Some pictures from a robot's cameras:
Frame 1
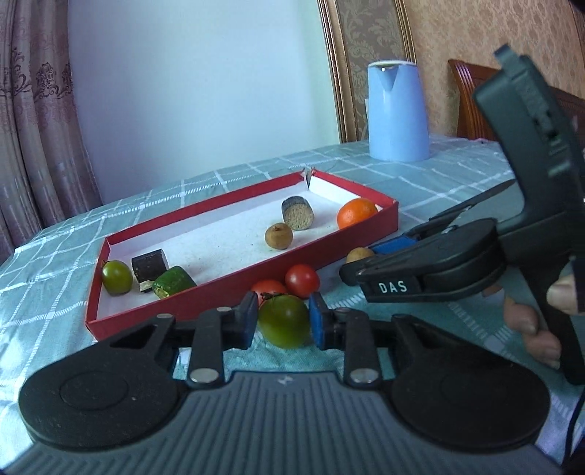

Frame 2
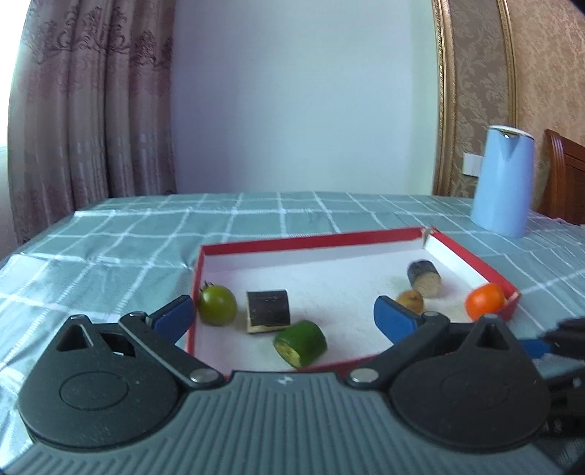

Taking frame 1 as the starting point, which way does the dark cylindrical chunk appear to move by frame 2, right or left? Right
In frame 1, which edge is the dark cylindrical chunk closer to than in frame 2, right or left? Left
